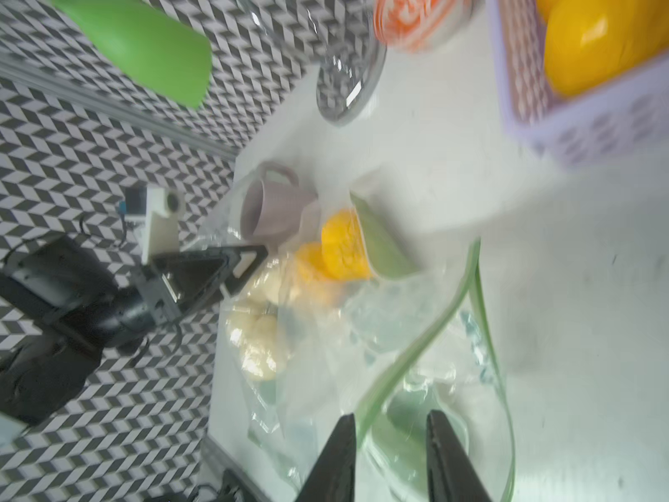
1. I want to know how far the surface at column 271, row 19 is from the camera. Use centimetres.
About 48.1cm
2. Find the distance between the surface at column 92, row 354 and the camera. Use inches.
About 13.1in
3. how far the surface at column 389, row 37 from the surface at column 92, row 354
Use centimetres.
About 43.8cm
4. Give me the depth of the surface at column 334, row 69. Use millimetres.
About 385mm
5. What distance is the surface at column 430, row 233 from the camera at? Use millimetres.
About 251mm
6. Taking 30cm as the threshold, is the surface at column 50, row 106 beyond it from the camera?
Yes
